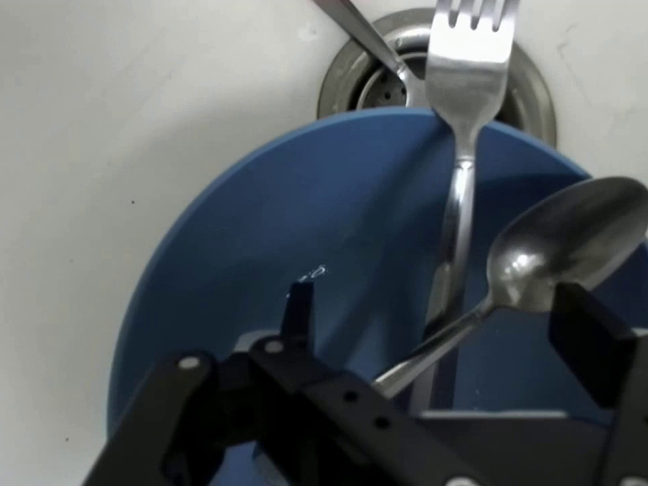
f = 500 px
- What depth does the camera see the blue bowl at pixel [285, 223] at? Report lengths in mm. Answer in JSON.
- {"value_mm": 175}
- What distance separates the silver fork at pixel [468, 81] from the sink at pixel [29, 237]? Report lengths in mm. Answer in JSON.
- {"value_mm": 171}
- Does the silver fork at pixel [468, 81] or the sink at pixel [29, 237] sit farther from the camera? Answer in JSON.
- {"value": "sink"}
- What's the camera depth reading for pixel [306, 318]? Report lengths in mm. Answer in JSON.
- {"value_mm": 134}
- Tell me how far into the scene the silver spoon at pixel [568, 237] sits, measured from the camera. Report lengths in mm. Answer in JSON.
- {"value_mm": 147}
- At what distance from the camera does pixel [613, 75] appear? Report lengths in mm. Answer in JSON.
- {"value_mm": 230}
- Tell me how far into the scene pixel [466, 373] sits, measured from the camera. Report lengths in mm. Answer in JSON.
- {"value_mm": 204}
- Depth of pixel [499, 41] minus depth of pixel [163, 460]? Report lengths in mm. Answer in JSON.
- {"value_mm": 63}
